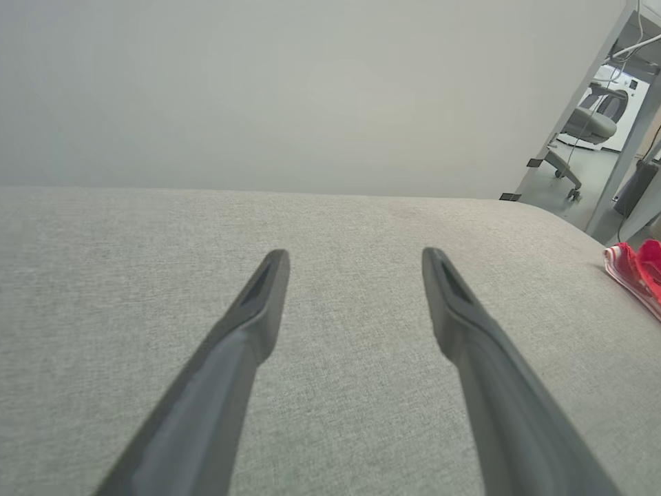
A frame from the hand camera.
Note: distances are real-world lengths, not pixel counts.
Measured point to point, the point at (141,282) and the point at (403,109) are 51 cm apart.
The z-distance from the camera to the point at (488,113) is 63 cm.
Checking the point at (403,109) against the point at (141,282), the farther from the camera turns out to be the point at (403,109).
Of the point at (398,434) and the point at (406,164), the lower depth value goes to the point at (398,434).
Relative to the camera, the point at (85,60) sits at a depth of 42 cm.
From the lens, the point at (312,114) is about 55 cm away.
The direct distance between the point at (312,114) and the point at (398,434) works out to 49 cm.
